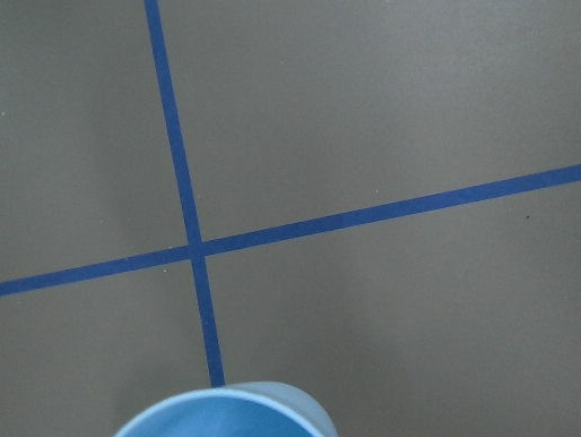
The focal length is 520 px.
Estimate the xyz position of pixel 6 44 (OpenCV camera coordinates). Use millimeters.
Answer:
(-217, -133, 406)

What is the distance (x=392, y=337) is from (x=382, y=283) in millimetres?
35

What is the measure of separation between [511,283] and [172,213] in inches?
9.04

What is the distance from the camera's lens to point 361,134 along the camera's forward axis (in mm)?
346

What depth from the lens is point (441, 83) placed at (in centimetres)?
33.7

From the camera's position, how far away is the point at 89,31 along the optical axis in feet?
1.286

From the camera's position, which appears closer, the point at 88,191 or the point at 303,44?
the point at 303,44

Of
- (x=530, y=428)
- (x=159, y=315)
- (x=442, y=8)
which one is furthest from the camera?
(x=159, y=315)

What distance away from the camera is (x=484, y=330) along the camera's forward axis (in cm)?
32.1

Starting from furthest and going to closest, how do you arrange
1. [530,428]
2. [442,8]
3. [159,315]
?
[159,315]
[442,8]
[530,428]

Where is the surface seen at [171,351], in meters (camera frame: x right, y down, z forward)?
(-0.082, 0.092, 0.361)

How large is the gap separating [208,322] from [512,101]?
0.808ft

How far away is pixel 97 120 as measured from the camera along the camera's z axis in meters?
0.385

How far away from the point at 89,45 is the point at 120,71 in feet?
0.108

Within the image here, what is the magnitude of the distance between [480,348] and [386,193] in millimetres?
114

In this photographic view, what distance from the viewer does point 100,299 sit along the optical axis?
37.4cm

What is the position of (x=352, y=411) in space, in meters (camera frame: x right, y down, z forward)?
(0.040, 0.124, 0.333)

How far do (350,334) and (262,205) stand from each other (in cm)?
10.4

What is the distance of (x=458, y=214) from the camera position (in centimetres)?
32.9

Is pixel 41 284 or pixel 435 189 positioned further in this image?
pixel 41 284

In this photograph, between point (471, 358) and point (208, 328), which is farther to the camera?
point (208, 328)

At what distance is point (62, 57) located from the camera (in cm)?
39.5

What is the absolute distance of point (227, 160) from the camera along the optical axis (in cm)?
36.3
